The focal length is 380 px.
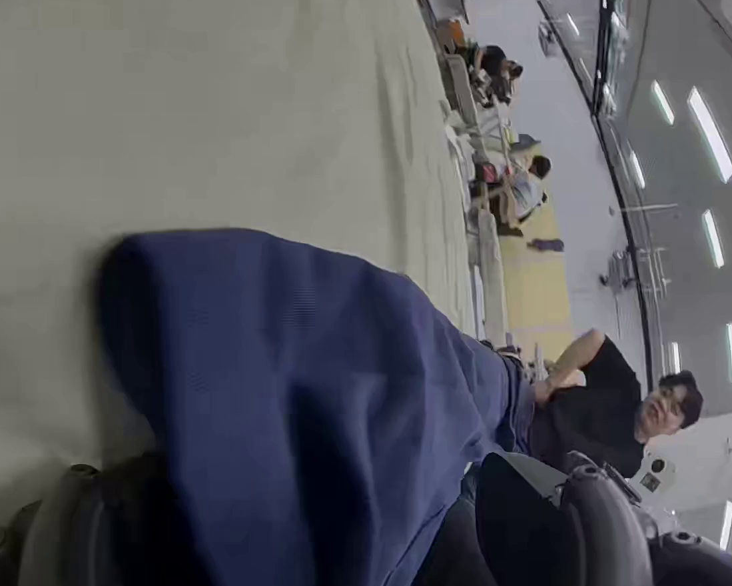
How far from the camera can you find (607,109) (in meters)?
7.383

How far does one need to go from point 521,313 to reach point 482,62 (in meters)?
3.231

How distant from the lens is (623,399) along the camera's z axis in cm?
108.3

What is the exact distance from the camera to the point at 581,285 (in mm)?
6769

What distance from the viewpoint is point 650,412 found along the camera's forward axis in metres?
0.991

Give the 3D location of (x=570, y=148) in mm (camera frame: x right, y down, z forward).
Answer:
(4452, -3067, 7049)

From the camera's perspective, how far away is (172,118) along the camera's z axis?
99mm

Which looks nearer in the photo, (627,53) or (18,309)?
(18,309)

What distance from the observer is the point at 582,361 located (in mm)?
1167

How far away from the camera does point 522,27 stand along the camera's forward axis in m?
6.561

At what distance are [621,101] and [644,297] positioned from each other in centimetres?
459.1

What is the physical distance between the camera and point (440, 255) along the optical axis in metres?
0.530

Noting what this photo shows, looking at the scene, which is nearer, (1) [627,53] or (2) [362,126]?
(2) [362,126]

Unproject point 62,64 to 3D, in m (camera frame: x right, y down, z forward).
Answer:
(-0.077, -0.060, 0.064)

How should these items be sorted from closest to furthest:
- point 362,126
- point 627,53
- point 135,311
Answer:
point 135,311
point 362,126
point 627,53

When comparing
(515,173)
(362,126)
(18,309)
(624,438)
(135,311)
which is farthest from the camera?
(515,173)

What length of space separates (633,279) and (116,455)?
354.63 inches

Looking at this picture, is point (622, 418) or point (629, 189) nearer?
point (622, 418)

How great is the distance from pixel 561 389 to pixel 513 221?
277.3cm

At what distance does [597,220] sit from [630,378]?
7.309 m

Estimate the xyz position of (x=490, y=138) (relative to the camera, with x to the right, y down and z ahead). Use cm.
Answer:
(121.7, -147.5, 333.4)

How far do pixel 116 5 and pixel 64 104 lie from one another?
45 millimetres

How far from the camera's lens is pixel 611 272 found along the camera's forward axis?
6.846 metres
